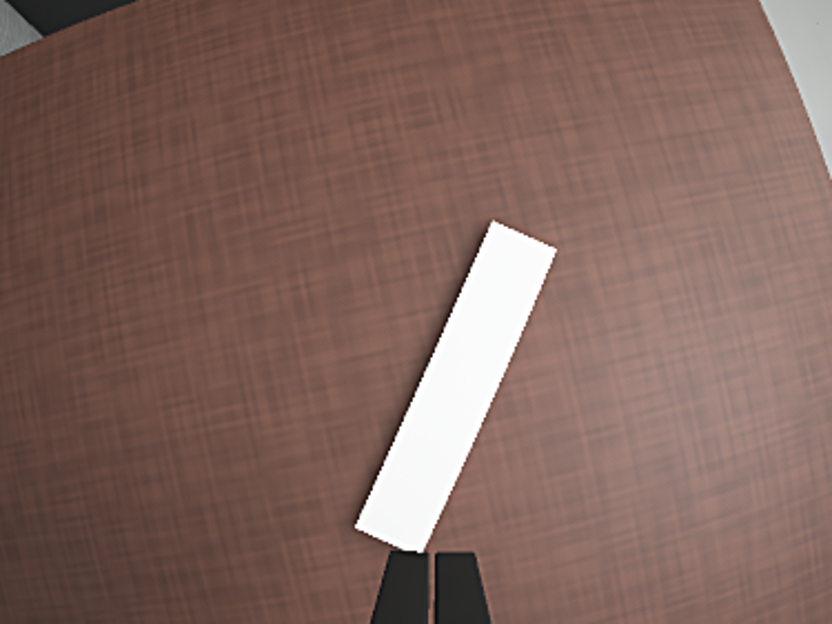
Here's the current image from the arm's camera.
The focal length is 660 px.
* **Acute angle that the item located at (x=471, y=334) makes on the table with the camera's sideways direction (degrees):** 66
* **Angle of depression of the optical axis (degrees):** 83
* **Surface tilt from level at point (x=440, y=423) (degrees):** 0
